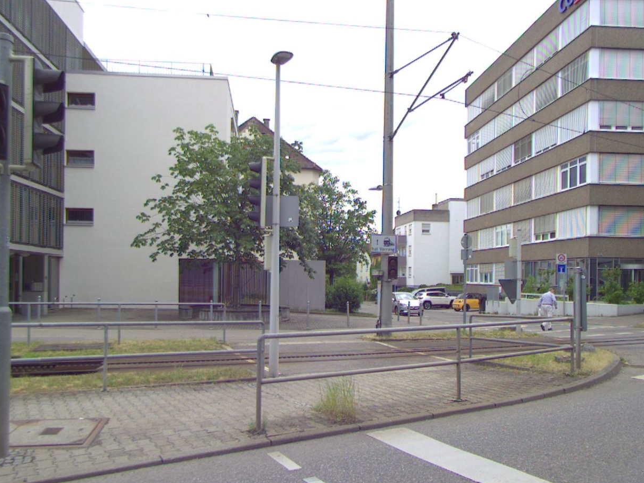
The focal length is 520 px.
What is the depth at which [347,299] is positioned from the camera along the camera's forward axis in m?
26.0

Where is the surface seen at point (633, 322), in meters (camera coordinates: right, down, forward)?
(12.24, 3.10, 20.63)

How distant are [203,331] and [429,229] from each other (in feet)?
190

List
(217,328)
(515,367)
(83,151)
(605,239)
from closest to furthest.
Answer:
1. (515,367)
2. (217,328)
3. (83,151)
4. (605,239)

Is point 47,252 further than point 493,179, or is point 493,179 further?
point 493,179

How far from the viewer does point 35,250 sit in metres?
20.8

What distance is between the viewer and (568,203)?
1445 inches

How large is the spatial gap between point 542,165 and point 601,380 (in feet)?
117

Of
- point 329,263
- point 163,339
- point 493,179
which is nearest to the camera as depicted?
point 163,339

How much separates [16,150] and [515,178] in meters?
45.1

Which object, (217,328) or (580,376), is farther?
(217,328)

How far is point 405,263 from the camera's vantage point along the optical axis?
7152 centimetres

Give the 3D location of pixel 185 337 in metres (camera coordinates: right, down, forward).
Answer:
(-3.25, 2.19, 12.23)

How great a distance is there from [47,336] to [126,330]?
202cm

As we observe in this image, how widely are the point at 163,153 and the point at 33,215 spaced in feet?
21.3

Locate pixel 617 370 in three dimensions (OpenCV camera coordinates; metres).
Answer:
(4.97, 2.09, 8.79)

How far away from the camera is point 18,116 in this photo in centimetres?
424

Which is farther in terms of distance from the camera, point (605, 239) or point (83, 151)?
point (605, 239)

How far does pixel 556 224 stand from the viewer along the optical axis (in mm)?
38230

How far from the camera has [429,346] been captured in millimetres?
12222

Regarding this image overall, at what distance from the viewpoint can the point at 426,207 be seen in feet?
228

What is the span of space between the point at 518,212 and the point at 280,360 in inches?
1515

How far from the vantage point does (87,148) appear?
25340 mm
